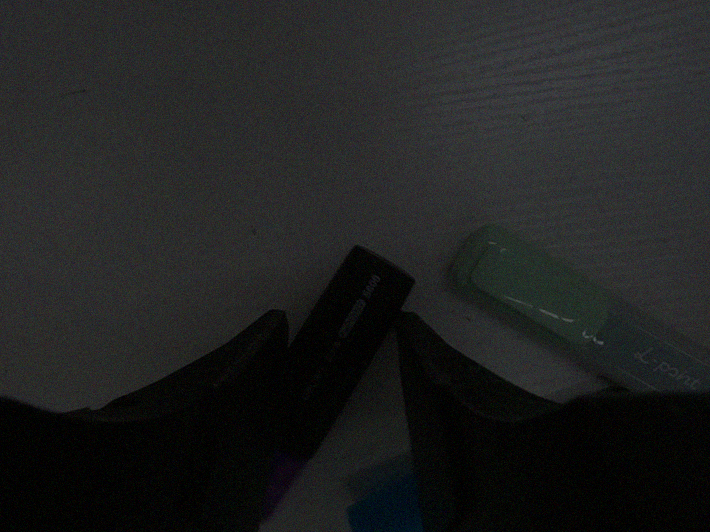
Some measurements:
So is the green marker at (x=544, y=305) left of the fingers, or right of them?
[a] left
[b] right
b
